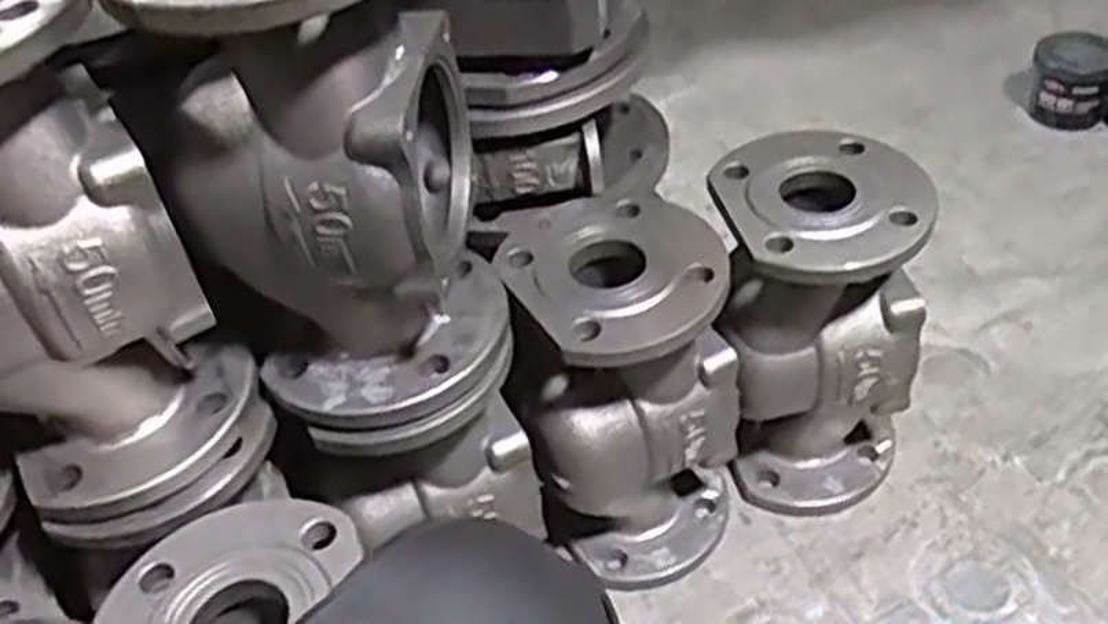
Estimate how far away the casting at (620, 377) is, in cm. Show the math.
Edges: (592, 197), (665, 583)
Actual span ≈ 29.6 cm
Span in pixels = √((665 − 592)² + (583 − 197)²) = 393 px
Focal length ≈ 1060 px
Distance from the camera = focal length × actual span / span in pixels = 1060 × 29.6 / 393 = 79.8 cm
